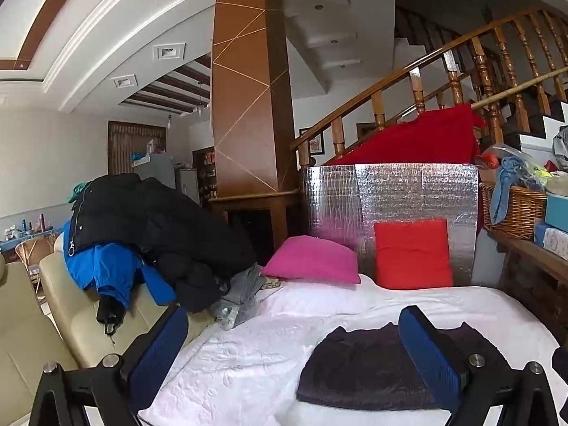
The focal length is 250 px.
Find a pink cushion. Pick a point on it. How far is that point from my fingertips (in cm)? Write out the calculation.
Where the fingertips would meet: at (289, 301), depth ≈ 13.1 cm
Pink cushion: at (313, 260), depth ≈ 99.6 cm
Ahead = object depth - fingertip depth = 99.6 - 13.1 = 86.5 cm
Right of the fingertips ≈ 9.1 cm
Down from the fingertips ≈ 6.0 cm
Distance = sqrt(ahead^2 + right^2 + down^2) = sqrt(86.5^2 + 9.1^2 + 6.0^2) = 87.2 cm
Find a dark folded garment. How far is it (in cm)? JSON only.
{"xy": [366, 367], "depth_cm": 56.3}
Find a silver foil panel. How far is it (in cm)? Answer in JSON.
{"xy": [393, 196], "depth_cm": 128.0}
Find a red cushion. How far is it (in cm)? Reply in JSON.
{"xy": [412, 254], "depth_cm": 114.6}
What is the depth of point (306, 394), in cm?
51.6
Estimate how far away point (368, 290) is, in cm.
97.8
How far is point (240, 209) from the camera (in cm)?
132.5
